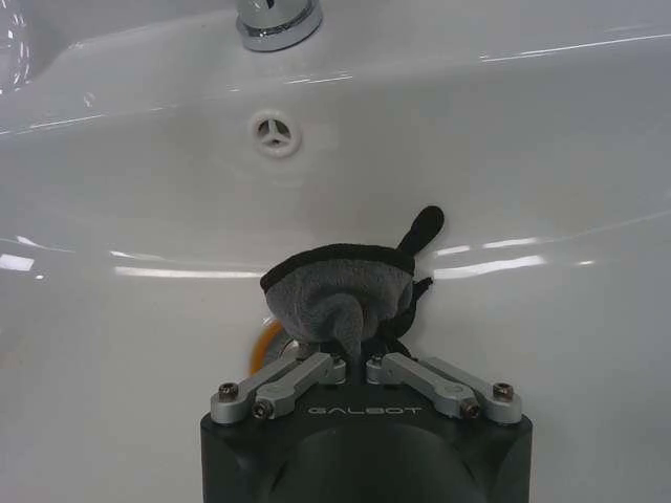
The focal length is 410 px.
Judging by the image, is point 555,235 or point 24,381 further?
point 24,381

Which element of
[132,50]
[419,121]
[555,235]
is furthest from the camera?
[132,50]

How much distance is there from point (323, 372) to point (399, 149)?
12.6 centimetres

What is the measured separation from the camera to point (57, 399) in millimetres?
269

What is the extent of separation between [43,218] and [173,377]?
0.137 meters

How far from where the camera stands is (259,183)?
0.798 ft

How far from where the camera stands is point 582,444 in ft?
0.648

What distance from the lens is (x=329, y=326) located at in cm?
17.9

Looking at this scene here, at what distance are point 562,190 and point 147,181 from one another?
0.239m

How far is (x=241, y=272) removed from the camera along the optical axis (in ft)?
0.909

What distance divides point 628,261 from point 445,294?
101 millimetres

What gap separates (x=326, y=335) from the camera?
0.590ft

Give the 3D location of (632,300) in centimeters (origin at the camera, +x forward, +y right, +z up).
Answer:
(22.0, 16.7, -2.6)

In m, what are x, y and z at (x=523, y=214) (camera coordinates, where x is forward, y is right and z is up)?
(0.230, 0.111, 0.022)

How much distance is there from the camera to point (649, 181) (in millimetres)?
197

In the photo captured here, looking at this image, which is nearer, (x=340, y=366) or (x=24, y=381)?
(x=340, y=366)

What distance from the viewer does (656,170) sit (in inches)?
7.56
